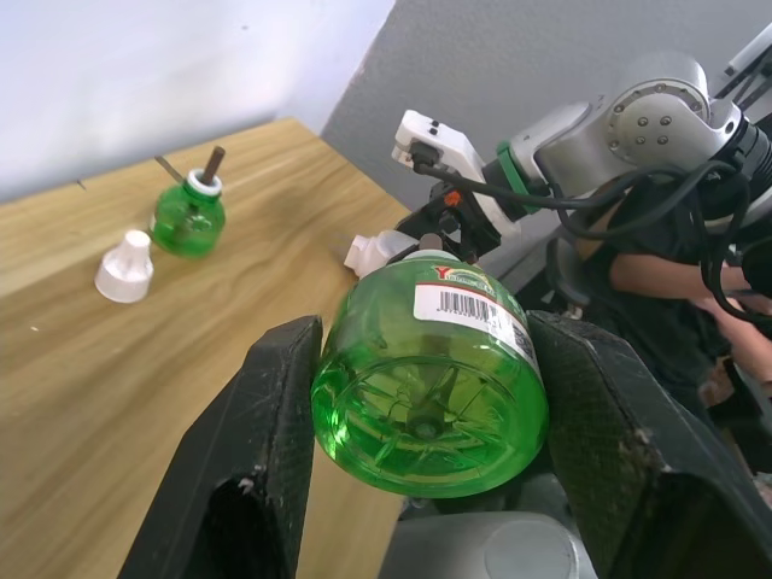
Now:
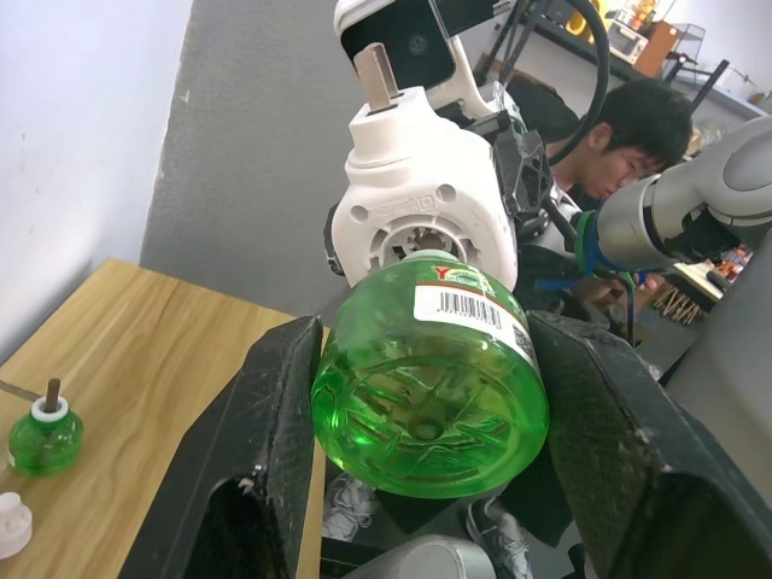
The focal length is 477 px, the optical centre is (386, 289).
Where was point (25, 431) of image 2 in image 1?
[175, 195]
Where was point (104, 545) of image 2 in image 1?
[204, 340]
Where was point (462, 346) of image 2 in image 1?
moved
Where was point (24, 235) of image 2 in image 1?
[237, 33]
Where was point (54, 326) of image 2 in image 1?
[227, 144]
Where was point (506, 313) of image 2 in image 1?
on the gripper
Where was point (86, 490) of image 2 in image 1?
[205, 285]
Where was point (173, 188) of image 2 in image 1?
[367, 88]
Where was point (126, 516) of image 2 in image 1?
[233, 326]
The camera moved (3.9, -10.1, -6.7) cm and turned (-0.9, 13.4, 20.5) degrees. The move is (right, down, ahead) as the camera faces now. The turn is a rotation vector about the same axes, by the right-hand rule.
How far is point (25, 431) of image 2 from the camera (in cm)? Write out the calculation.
Same point in image 1: (175, 195)
Lens distortion: small
Corrected for the turn = (175, 195) rotated by (0.9, -13.4, -20.5) degrees = (-1, 287)
Parallax in y = 287 - 431 = -144 px
Pixels from centre = 287 - 289 = -2 px
Depth = (focal length * move down - pixels from centre * move ahead) / parallax = (477 * (-10.1) - (-2) * (-6.7)) / (-144) = (-4817.7 - 13.4) / (-144) = -4831.1 / (-144) = 33.5 cm
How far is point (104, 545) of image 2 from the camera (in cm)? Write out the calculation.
Same point in image 1: (204, 340)
Lens distortion: small
Corrected for the turn = (204, 340) rotated by (0.9, -13.4, -20.5) degrees = (98, 427)
Parallax in y = 427 - 545 = -118 px
Pixels from centre = 427 - 289 = 138 px
Depth = (focal length * move down - pixels from centre * move ahead) / parallax = (477 * (-10.1) - 138 * (-6.7)) / (-118) = (-4817.7 - (-924.6)) / (-118) = -3893.1 / (-118) = 33.0 cm
